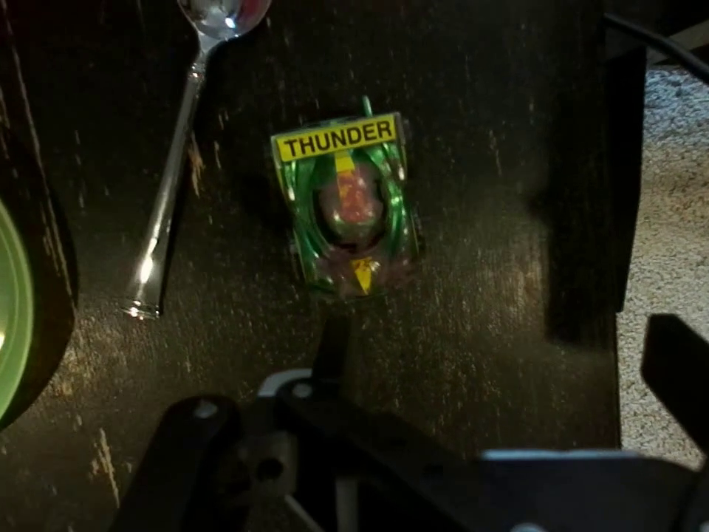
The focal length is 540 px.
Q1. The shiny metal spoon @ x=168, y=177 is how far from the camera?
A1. Approximately 9.9 in

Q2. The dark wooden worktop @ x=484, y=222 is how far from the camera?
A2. Approximately 10.4 in

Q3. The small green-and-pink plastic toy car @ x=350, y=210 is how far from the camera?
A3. Approximately 8.4 in

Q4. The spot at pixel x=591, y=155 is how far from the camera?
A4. Approximately 10.4 in

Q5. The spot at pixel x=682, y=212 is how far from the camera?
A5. Approximately 26.6 in

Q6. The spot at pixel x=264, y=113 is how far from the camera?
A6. Approximately 9.9 in

